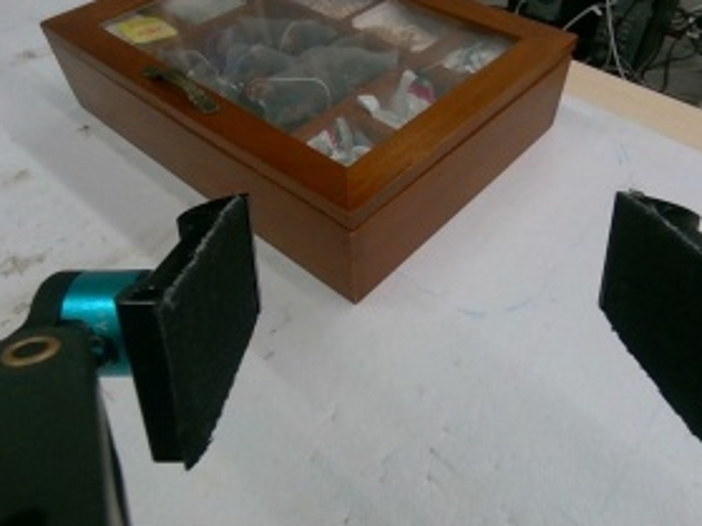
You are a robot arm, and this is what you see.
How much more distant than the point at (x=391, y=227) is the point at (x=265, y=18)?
approx. 10.3cm
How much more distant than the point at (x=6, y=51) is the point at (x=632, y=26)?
approx. 106.7cm
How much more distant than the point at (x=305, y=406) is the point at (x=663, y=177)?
approx. 8.5cm
